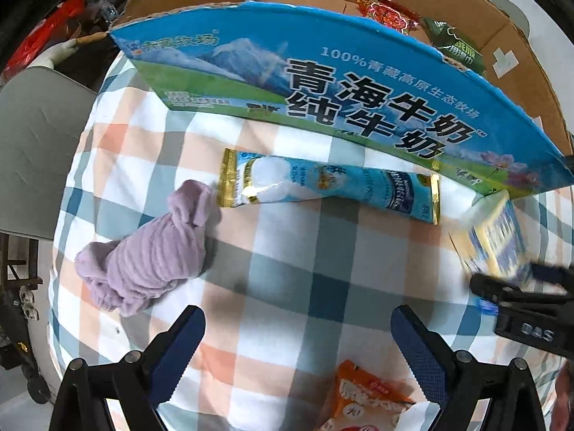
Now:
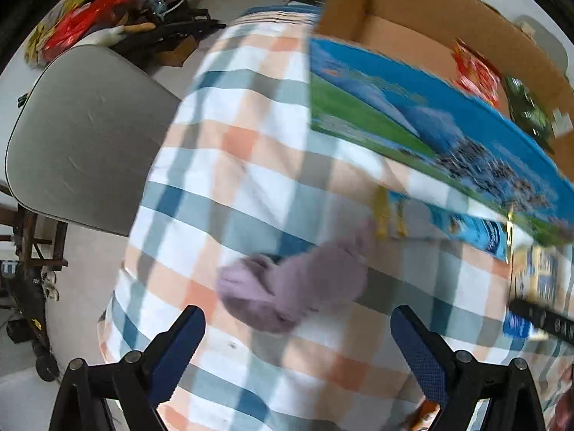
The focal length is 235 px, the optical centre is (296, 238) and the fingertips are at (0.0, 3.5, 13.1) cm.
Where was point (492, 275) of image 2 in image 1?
[411, 242]
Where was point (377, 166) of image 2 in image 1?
[234, 130]
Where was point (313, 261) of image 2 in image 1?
[137, 236]
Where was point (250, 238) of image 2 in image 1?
[116, 224]
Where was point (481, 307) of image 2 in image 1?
[398, 284]
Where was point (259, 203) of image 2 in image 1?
[123, 189]
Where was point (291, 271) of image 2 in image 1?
[120, 248]
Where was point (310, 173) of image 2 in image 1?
[166, 152]
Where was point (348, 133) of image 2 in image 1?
[196, 103]
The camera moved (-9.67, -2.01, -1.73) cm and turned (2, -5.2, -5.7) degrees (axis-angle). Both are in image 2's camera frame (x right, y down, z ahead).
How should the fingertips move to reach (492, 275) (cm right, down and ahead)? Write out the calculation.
Match in image 1: (411, 242)
Lens distortion: too large to triangulate
Depth by eye ~ 17.3 cm
Right of the camera ~ 19.8 cm
Down from the camera ~ 3.8 cm
From the fingertips = (right, down, depth) - fingertips = (19.8, 3.8, 17.3) - (0.0, 3.5, 13.1) = (19.8, 0.3, 4.2) cm
Would the fingertips close on that exact spot? no
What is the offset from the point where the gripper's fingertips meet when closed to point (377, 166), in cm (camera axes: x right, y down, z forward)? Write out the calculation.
Match in image 1: (234, 130)
Lens distortion: too large to triangulate
Depth by eye ~ 18.8 cm
Right of the camera ~ 7.0 cm
Down from the camera ~ -6.2 cm
From the fingertips = (right, down, depth) - fingertips = (7.0, -6.2, 18.8) - (0.0, 3.5, 13.1) = (7.0, -9.7, 5.7) cm
Would the fingertips close on that exact spot? no
